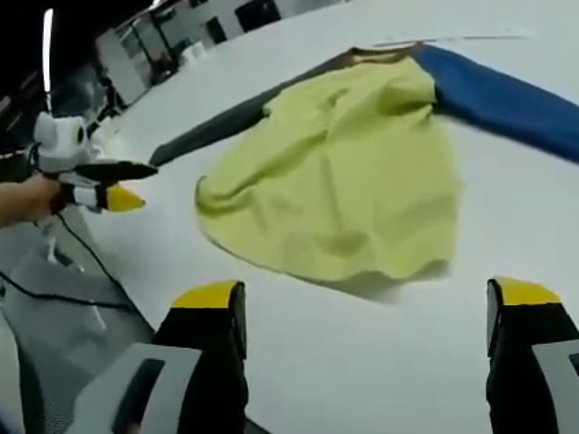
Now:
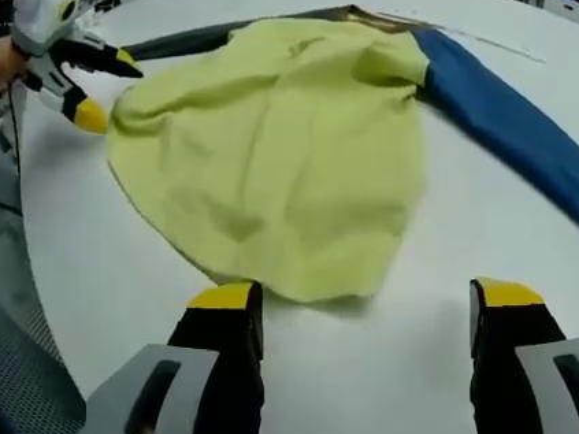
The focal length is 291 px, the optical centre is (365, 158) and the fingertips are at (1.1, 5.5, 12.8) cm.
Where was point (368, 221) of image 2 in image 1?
[431, 216]
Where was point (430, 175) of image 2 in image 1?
[463, 169]
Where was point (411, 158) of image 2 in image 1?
[445, 161]
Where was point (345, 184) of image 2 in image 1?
[406, 195]
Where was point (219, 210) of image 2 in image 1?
[325, 242]
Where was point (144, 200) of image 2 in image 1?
[258, 255]
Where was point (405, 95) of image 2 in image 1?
[425, 114]
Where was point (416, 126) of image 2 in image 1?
[441, 136]
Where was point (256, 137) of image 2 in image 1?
[331, 184]
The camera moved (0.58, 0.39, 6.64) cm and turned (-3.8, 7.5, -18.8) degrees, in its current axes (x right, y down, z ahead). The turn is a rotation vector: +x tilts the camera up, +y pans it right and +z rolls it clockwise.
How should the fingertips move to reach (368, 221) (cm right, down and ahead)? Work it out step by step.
In image 1: (431, 216)
Lens distortion: too large to triangulate
Depth by eye ≈ 15.1 cm
Right of the camera = (x − centre x) × depth / focal length = (368 − 365) × 15.1 / 291 = 0.2 cm
Down from the camera = (y − centre y) × depth / focal length = (221 − 158) × 15.1 / 291 = 3.3 cm
Offset = (right, down, depth) − fingertips = (0.2, 3.3, 15.1) − (1.1, 5.5, 12.8) = (-0.9, -2.2, 2.3) cm
If I closed now, would that point be between the fingertips? no
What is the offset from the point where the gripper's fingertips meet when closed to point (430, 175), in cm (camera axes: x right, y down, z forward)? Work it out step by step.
In image 1: (463, 169)
Lens distortion: too large to triangulate
Depth by eye ≈ 18.4 cm
Right of the camera = (x − centre x) × depth / focal length = (430 − 365) × 18.4 / 291 = 4.1 cm
Down from the camera = (y − centre y) × depth / focal length = (175 − 158) × 18.4 / 291 = 1.1 cm
Offset = (right, down, depth) − fingertips = (4.1, 1.1, 18.4) − (1.1, 5.5, 12.8) = (3.0, -4.4, 5.6) cm
If I closed now, would that point be between the fingertips? no
